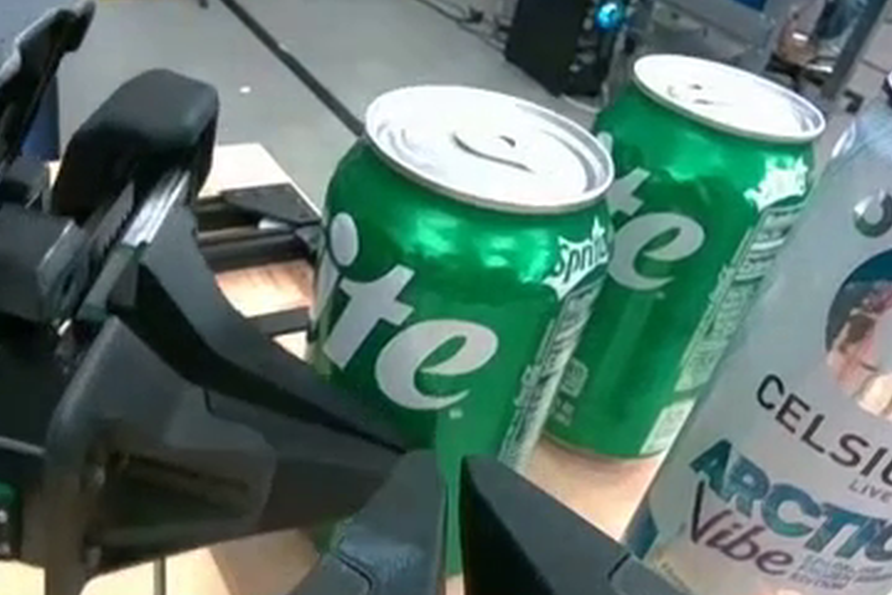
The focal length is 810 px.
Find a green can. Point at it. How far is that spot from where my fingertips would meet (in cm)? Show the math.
Where the fingertips would meet: pixel (469, 495), depth ≈ 10.9 cm
Green can: pixel (459, 268), depth ≈ 15.9 cm
Forward = object depth − fingertip depth = 15.9 − 10.9 = 5.0 cm
Right of the fingertips ≈ 0.3 cm
Down from the fingertips ≈ -3.6 cm
Straight-line distance = √(forward² + right² + down²) = √(5.0² + 0.3² + (-3.6)²) = 6.2 cm
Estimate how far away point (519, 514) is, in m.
0.09
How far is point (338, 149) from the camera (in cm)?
259.2
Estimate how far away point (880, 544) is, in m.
0.16
